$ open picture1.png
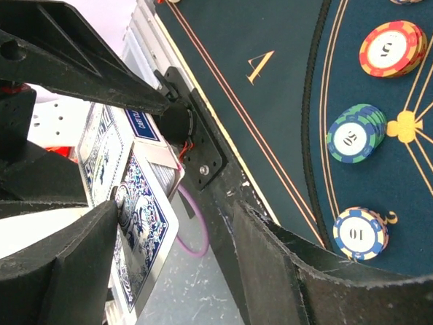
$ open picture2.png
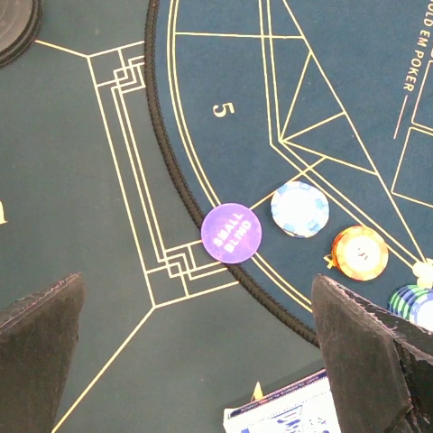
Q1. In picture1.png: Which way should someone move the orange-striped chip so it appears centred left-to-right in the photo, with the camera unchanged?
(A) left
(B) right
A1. A

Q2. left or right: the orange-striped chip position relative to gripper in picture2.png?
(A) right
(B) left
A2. A

